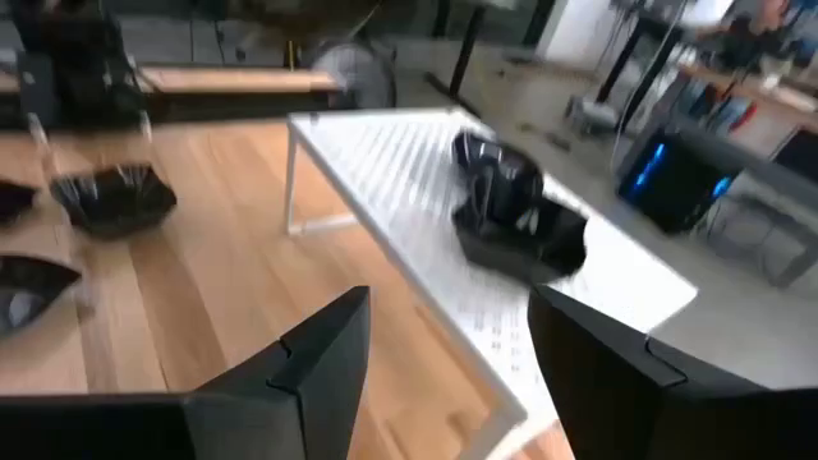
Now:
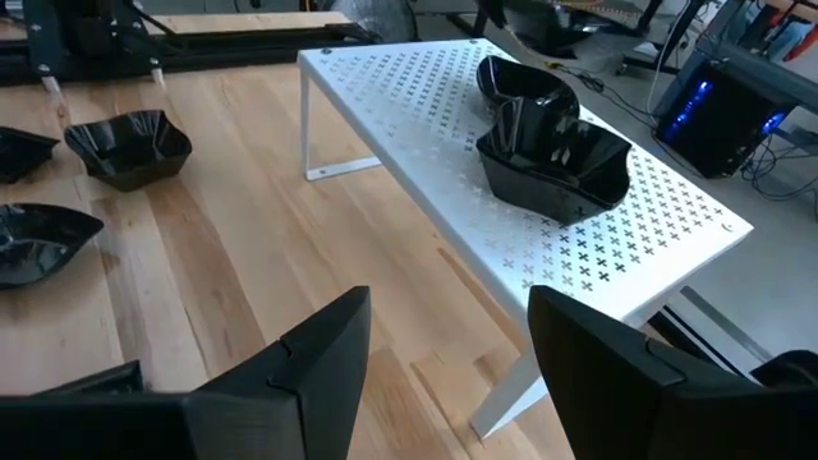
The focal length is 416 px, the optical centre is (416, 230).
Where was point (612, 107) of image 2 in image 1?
[579, 167]
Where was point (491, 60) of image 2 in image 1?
[465, 135]
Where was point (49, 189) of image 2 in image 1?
[27, 236]
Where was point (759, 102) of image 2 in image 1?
[709, 169]
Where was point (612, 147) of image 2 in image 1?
[572, 219]
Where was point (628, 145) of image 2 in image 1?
[585, 219]
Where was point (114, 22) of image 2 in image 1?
[109, 81]
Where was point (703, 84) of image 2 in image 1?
[659, 151]
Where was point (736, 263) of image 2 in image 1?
[696, 319]
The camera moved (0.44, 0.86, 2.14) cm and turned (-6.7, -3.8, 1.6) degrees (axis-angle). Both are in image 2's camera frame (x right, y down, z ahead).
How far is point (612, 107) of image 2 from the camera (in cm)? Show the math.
Same point in image 1: (579, 167)
Lens distortion: small
Without the rotation = (579, 167) rotated by (6.7, 3.8, -1.6) degrees = (614, 108)
Parallax in x = 614 - 612 = 2 px, too small to triangulate
Estimated depth ≈ 287.1 cm
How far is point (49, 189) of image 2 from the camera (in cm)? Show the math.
Same point in image 1: (27, 236)
Lens distortion: small
Without the rotation = (27, 236) rotated by (6.7, 3.8, -1.6) degrees = (74, 198)
Parallax in x = 74 - 49 = 25 px
Pixels from centre = 74 - 416 = -342 px
Depth = (focal length · move right - pixels from centre · move ahead) / parallax = (416 · 0.44 - (-342) · 2.14) / 25 = (183.04 - (-731.88)) / 25 = 914.92 / 25 = 36.6 cm
